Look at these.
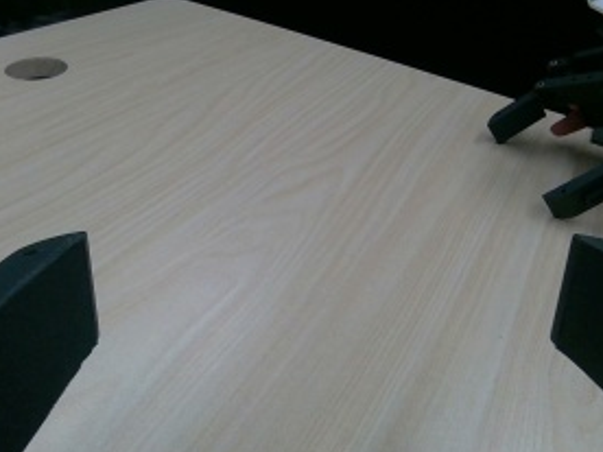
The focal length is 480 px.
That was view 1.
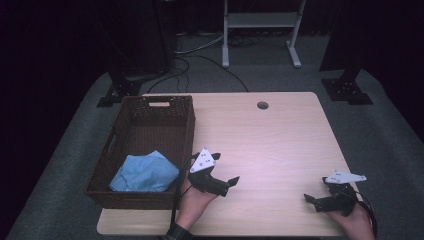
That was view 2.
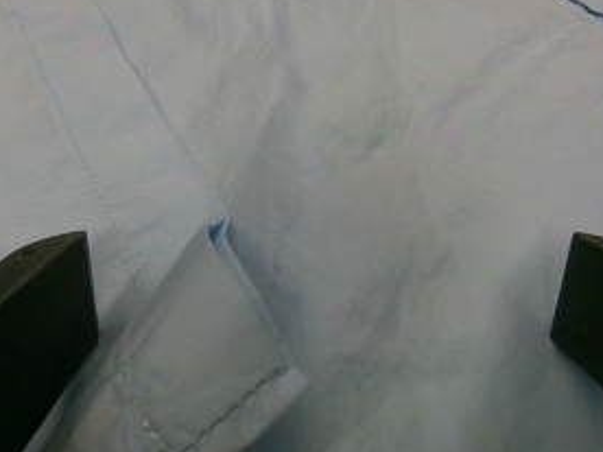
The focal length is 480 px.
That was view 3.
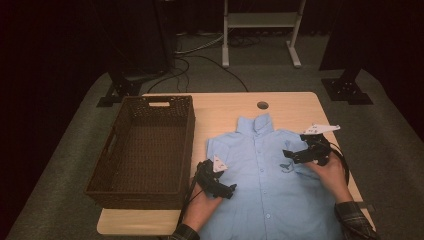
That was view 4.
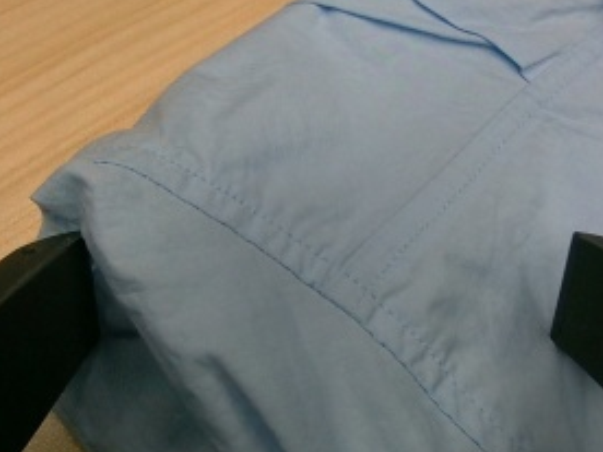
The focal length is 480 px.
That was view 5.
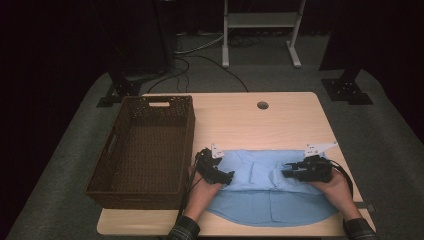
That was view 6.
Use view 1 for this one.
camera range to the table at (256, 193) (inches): 11.5
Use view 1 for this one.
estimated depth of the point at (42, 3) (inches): 88.1
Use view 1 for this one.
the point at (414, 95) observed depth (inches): 17.0
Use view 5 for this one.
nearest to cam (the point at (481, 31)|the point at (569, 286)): point at (569, 286)
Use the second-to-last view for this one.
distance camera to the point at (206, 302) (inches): 2.9
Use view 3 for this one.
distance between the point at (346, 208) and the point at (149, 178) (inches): 2.5
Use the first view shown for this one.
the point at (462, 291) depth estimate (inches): 9.8
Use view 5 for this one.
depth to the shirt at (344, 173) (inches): 3.7
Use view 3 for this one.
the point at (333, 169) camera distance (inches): 5.7
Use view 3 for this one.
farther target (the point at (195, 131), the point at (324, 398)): point at (195, 131)
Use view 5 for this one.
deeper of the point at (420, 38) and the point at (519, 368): point at (420, 38)
